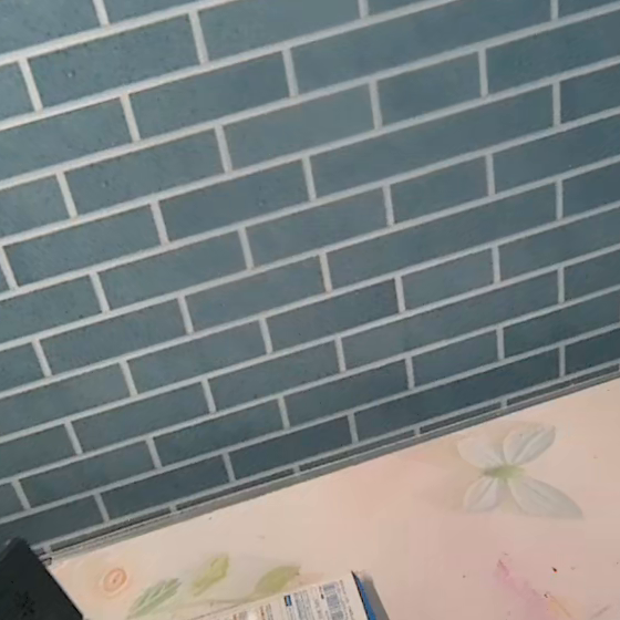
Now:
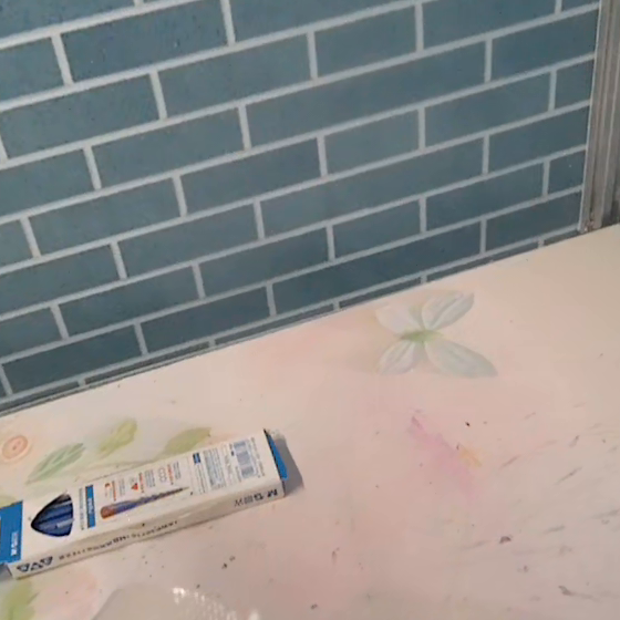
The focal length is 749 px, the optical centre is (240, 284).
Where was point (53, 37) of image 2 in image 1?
[152, 204]
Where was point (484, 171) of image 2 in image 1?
[560, 300]
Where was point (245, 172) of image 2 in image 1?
[326, 312]
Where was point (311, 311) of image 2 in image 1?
[393, 438]
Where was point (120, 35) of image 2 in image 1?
[211, 199]
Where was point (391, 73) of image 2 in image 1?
[464, 217]
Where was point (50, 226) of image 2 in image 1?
[146, 367]
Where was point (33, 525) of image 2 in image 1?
out of view
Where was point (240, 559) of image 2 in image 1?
out of view
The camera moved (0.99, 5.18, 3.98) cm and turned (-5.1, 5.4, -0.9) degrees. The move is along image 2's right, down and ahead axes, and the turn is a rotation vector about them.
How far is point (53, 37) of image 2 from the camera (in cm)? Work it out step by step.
In image 1: (152, 204)
Lens distortion: small, but non-square pixels can throw off triangulation
Estimated depth ≈ 53.4 cm
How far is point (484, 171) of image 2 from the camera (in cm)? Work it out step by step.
In image 1: (560, 300)
Lens distortion: small, but non-square pixels can throw off triangulation
Estimated depth ≈ 69.1 cm
